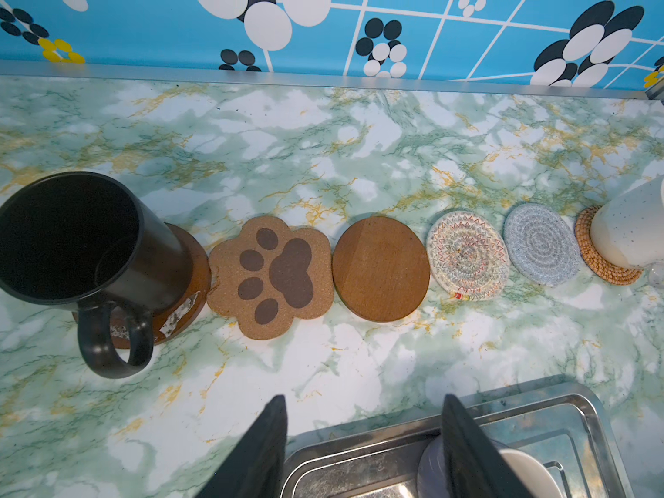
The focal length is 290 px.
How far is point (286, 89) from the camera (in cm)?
37.7
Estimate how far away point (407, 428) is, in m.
0.274
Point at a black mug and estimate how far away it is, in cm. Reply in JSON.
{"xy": [82, 253], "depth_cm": 23.4}
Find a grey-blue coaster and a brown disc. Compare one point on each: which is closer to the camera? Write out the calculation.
Grey-blue coaster: at (540, 242), depth ≈ 37.5 cm
Brown disc: at (381, 262), depth ≈ 32.1 cm
Compare the depths: 32.1 < 37.5
Closer: brown disc
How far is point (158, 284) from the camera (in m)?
0.219
